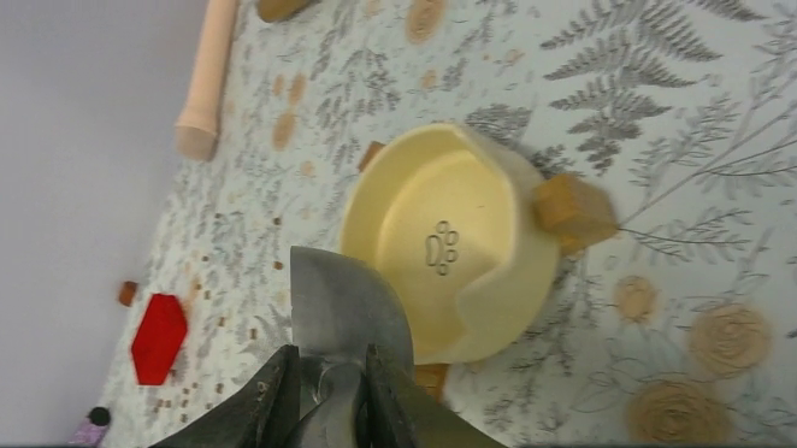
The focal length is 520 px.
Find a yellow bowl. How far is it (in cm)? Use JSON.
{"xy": [441, 229], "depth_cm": 29.7}
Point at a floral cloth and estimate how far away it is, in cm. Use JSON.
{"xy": [668, 96], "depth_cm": 23.5}
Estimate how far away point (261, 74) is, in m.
0.553
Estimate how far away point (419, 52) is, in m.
0.368
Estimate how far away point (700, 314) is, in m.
0.216
